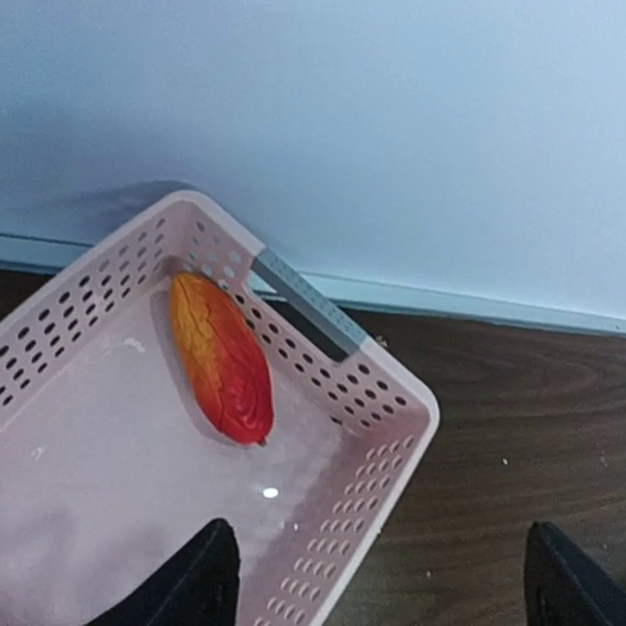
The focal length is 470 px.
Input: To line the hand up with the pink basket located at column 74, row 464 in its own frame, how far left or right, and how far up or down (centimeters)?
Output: left 18.3 cm, down 9.6 cm
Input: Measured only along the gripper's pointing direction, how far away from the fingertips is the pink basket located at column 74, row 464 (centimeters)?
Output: about 10.7 cm
